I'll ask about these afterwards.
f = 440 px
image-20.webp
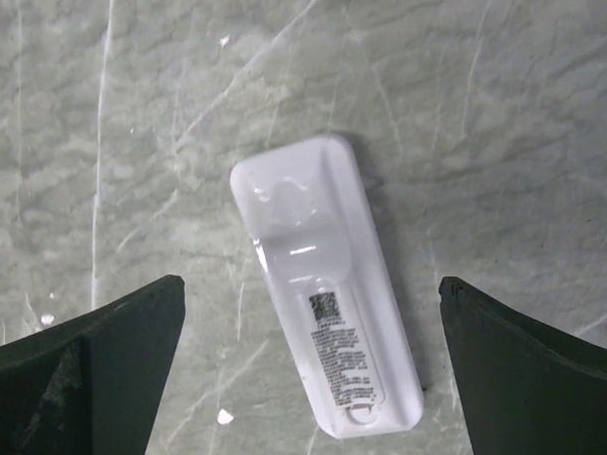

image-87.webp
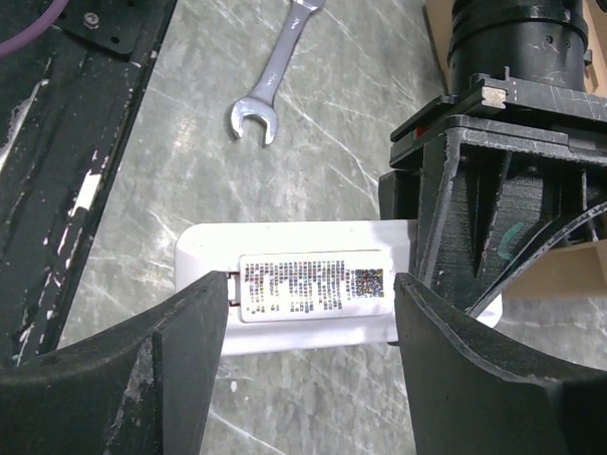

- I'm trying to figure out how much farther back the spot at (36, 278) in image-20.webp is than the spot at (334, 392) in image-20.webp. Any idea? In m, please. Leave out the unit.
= 0.044
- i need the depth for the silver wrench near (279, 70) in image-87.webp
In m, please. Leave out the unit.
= 0.445
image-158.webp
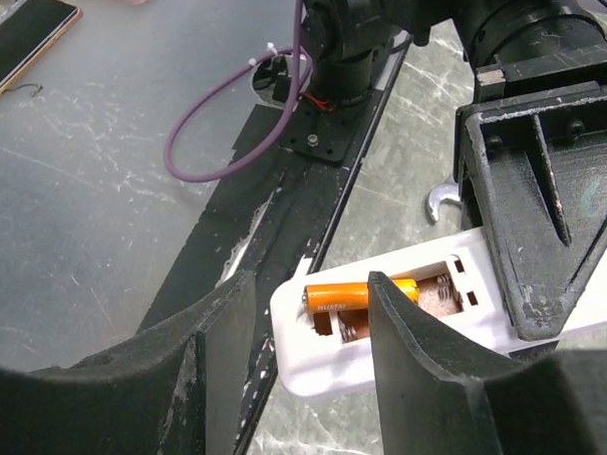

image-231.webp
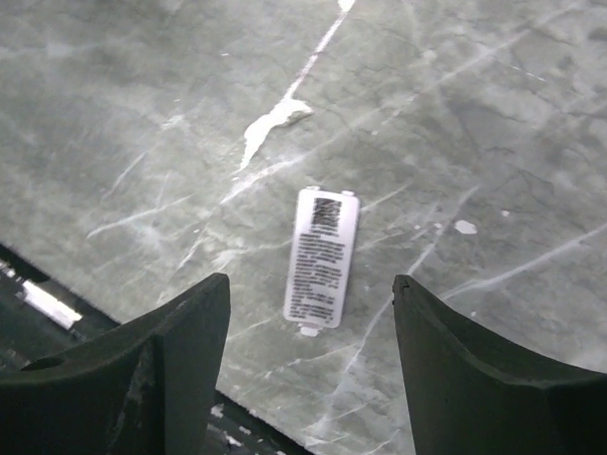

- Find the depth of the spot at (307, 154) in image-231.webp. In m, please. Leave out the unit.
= 0.169
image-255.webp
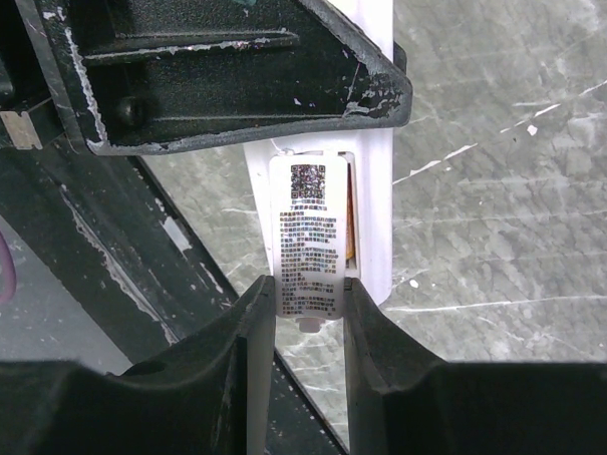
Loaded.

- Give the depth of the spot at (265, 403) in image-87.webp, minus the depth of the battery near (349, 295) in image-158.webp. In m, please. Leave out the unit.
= 0.213
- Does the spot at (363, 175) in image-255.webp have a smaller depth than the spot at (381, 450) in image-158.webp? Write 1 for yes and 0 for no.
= 1
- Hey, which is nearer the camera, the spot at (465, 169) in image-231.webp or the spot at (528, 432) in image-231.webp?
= spot at (528, 432) in image-231.webp
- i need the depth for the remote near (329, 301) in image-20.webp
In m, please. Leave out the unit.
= 0.173
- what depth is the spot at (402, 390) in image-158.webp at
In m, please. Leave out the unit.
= 0.072
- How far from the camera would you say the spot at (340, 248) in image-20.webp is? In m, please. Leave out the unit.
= 0.167
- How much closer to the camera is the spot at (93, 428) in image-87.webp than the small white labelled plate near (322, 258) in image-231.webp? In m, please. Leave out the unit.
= 0.115
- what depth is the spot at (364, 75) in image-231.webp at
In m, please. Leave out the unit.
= 0.156
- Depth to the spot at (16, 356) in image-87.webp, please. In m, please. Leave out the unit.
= 0.300
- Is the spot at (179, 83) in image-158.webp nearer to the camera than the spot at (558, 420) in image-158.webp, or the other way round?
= spot at (558, 420) in image-158.webp
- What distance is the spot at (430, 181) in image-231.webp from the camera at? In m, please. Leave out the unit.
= 0.163
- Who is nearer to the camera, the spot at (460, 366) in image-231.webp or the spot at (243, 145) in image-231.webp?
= spot at (460, 366) in image-231.webp
